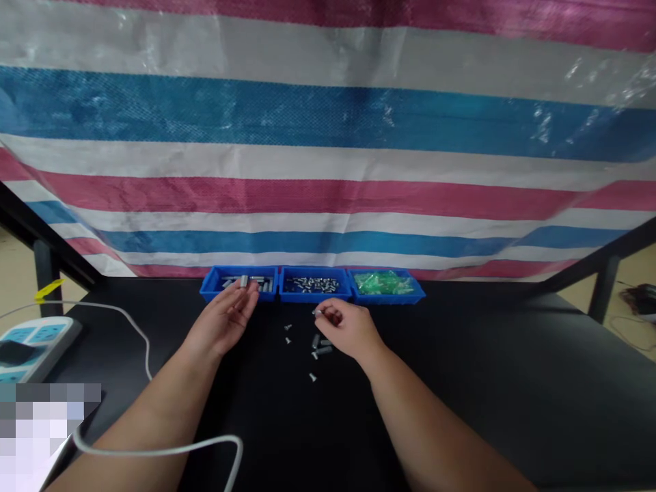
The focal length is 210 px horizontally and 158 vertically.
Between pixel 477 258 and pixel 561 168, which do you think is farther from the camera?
pixel 477 258

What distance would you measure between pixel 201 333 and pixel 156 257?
25.4 cm

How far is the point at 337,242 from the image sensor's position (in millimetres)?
439

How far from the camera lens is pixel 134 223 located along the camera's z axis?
324 mm

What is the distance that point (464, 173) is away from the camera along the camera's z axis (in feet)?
1.165

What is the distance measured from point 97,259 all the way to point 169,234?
442 millimetres

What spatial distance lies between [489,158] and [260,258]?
0.442 meters

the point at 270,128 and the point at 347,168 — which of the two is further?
the point at 347,168

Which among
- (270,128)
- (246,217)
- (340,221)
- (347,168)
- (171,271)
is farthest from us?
(171,271)

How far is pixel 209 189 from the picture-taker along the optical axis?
29.2 centimetres

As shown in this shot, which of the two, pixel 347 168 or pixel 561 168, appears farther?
pixel 561 168

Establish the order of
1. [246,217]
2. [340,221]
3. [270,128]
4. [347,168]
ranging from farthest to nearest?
1. [340,221]
2. [246,217]
3. [347,168]
4. [270,128]

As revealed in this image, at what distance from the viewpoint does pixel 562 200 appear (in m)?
0.417

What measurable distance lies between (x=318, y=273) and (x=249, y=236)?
0.201 meters

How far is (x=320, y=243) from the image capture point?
0.436m

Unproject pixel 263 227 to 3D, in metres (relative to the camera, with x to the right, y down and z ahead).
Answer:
(-0.117, -0.045, 0.371)

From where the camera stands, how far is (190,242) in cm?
38.2

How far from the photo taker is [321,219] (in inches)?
14.93

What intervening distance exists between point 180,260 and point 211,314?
0.669ft

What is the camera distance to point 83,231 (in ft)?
1.479

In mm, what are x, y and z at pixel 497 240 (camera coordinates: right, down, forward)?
(347, -16, 491)

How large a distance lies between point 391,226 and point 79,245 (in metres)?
0.778

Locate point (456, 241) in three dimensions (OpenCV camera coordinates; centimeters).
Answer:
(25.5, -1.3, 46.8)
